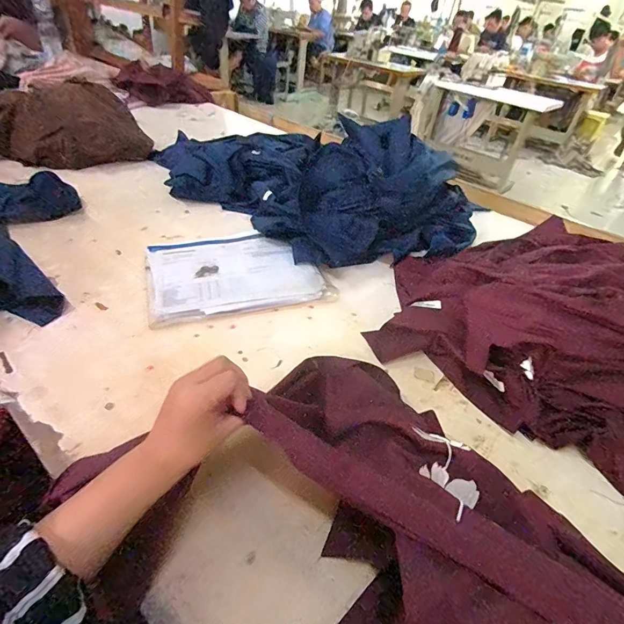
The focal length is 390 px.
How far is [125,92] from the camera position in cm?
162.2

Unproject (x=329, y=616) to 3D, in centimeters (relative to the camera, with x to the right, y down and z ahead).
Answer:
(1.7, 28.2, 35.7)

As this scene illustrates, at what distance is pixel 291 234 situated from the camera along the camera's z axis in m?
0.820

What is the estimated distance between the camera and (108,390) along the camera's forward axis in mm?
526

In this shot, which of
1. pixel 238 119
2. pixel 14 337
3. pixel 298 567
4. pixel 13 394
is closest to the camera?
pixel 298 567

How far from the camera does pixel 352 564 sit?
391 millimetres

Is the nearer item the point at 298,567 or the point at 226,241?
the point at 298,567

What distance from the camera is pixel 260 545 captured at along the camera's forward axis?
399mm

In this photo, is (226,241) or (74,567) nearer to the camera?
(74,567)

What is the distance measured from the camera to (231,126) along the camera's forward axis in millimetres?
1715

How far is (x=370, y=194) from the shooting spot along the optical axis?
81.4cm

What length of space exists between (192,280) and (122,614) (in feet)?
1.630

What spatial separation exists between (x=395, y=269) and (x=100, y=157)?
37.16 inches

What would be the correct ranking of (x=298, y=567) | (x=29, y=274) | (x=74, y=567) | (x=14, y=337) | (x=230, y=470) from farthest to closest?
1. (x=29, y=274)
2. (x=14, y=337)
3. (x=230, y=470)
4. (x=298, y=567)
5. (x=74, y=567)

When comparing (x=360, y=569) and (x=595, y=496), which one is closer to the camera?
(x=360, y=569)

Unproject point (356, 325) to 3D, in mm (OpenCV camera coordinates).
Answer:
(79, 25, 692)

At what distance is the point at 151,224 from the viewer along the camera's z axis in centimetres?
86.8

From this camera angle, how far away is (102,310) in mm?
641

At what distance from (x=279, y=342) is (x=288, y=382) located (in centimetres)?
12.5

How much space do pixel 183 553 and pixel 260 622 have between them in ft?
0.315

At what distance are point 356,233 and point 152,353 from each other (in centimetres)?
46.7

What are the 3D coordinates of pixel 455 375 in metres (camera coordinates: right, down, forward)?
(0.221, 0.097, 0.595)

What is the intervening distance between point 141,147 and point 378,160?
80.3 cm
